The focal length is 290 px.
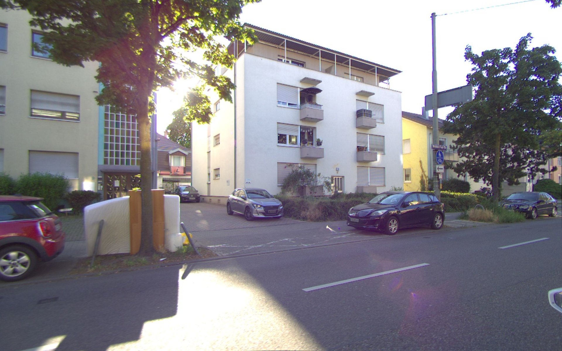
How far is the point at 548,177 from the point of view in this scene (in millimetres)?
47341

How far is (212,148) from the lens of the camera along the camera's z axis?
998 inches

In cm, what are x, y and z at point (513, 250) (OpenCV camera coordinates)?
(539, 163, 673)

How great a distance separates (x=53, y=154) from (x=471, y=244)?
1755 centimetres

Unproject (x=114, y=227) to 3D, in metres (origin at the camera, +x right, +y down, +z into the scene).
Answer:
(-3.97, 1.13, 6.79)

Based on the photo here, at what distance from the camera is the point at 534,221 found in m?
12.7

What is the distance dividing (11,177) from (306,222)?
1344 centimetres

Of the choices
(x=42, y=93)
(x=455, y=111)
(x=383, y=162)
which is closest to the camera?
(x=42, y=93)

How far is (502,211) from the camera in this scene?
14002mm

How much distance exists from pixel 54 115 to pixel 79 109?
1.12m

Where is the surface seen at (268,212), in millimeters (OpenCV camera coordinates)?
(-653, 1538, 13079)

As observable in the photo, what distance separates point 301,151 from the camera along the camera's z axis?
2151cm

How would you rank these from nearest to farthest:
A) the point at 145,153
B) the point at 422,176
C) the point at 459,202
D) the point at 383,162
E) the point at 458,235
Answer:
1. the point at 145,153
2. the point at 458,235
3. the point at 459,202
4. the point at 383,162
5. the point at 422,176

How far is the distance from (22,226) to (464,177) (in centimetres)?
3893

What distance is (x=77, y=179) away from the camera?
46.8 feet

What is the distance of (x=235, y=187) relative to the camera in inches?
820

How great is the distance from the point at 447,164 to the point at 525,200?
12374mm

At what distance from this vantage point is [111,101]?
9.45 meters

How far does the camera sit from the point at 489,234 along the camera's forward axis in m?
9.27

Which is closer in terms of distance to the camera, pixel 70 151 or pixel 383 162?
pixel 70 151

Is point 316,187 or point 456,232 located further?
point 316,187

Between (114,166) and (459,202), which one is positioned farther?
(459,202)

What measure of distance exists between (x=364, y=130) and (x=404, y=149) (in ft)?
30.6
